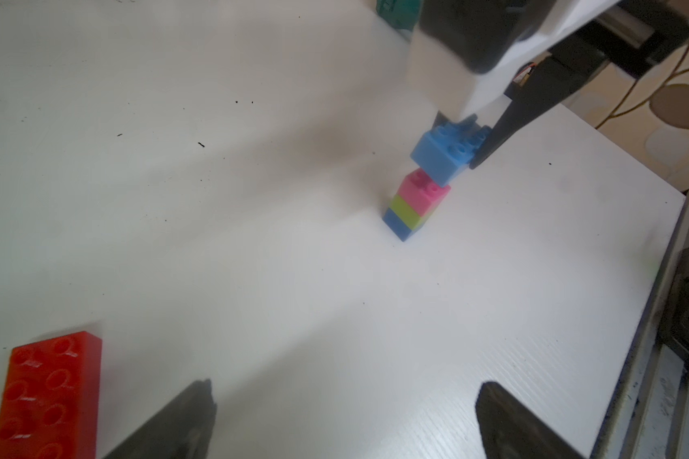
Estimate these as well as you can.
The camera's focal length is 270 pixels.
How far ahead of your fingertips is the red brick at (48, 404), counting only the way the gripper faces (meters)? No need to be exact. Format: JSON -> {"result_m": 0.03}
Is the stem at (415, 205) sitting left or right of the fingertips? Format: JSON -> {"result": "right"}
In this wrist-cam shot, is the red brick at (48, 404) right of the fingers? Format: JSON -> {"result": false}
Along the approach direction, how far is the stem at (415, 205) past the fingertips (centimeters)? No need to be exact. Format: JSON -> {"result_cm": 16}
